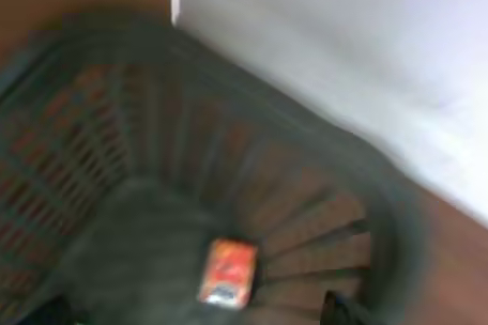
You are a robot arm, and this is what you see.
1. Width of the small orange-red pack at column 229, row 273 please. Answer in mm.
approx. 62 millimetres
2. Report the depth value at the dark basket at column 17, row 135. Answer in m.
approx. 0.252 metres
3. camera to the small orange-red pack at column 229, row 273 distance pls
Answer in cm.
approx. 42.4 centimetres
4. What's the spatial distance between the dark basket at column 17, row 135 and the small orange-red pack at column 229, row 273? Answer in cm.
approx. 28.0 centimetres
